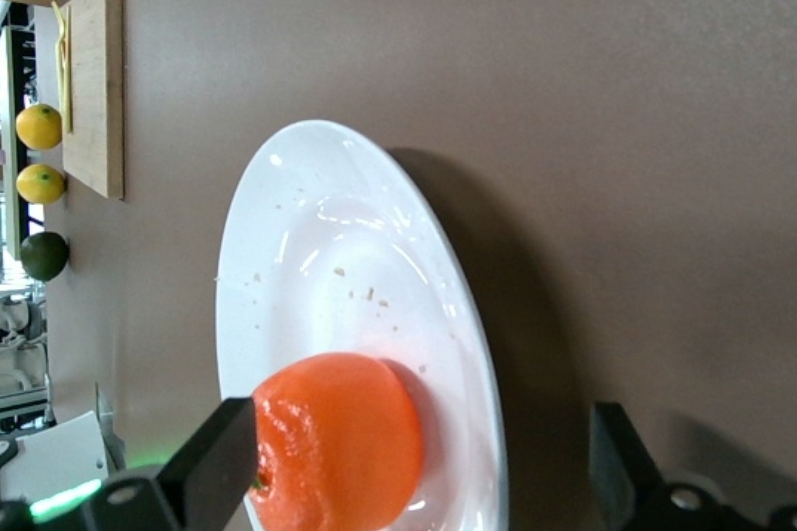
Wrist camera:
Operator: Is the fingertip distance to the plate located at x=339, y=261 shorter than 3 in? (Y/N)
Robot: N
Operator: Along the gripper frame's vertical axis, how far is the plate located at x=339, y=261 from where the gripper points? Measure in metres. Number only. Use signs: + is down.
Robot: -0.020
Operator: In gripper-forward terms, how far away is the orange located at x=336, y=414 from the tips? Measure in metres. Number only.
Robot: 0.038
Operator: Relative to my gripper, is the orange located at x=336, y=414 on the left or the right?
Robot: left
